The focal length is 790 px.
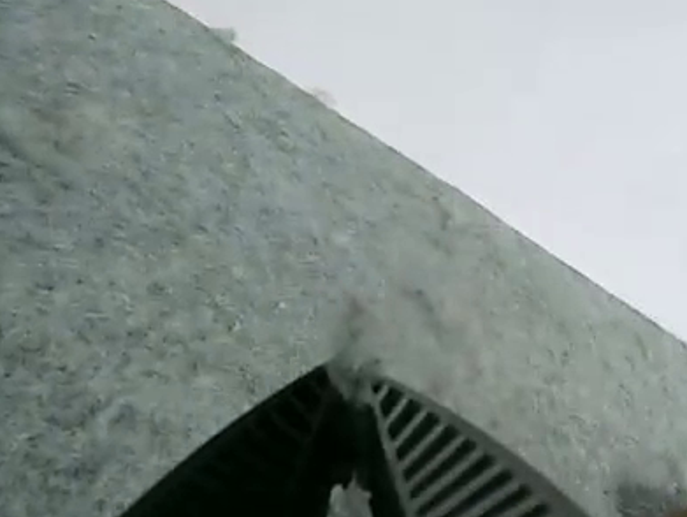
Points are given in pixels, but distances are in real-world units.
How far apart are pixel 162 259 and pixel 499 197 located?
9.86 inches

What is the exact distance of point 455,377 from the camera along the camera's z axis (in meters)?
0.348

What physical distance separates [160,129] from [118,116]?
0.018 metres

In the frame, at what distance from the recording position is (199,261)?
0.989ft

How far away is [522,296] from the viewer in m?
0.436

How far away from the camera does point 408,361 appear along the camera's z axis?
334 millimetres

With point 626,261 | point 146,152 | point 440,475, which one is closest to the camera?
point 440,475

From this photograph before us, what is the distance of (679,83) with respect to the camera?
0.425 meters

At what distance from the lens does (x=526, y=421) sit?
14.06 inches

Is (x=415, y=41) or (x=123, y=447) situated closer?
(x=123, y=447)

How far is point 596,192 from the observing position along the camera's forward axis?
47.1 cm

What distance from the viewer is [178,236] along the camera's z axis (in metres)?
0.304

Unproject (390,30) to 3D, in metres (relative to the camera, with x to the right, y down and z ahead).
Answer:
(0.025, -0.121, 0.423)

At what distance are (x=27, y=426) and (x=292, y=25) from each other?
275 millimetres

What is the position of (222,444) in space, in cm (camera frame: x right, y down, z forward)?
(-1.7, 2.6, 11.2)

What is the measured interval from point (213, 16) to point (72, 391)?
0.839ft

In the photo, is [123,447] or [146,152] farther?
[146,152]

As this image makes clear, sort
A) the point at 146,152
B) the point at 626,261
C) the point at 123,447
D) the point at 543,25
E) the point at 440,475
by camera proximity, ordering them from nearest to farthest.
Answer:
the point at 440,475, the point at 123,447, the point at 146,152, the point at 543,25, the point at 626,261

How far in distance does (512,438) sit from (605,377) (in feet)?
0.379

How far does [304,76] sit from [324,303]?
16.5 centimetres

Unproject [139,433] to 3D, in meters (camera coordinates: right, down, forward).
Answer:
(-0.059, 0.051, 0.236)

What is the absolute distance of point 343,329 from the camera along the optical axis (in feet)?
1.060

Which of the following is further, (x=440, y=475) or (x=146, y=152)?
(x=146, y=152)
